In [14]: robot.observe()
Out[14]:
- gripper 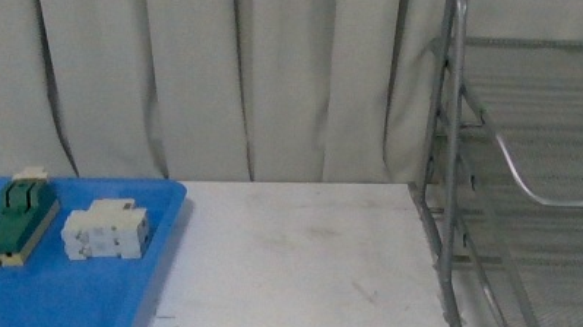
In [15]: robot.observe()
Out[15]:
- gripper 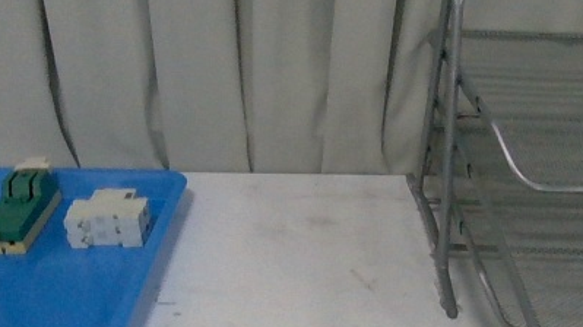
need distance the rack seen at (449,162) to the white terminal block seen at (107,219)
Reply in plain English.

Straight-line distance, the rack seen at (449,162) to the white terminal block seen at (107,219): 13.6 inches.

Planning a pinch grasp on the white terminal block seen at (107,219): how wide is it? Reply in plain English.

The white terminal block seen at (107,219) is approximately 3.4 inches in width.

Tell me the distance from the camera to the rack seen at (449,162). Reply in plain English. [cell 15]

The range from the camera to the rack seen at (449,162) is 21.2 inches.

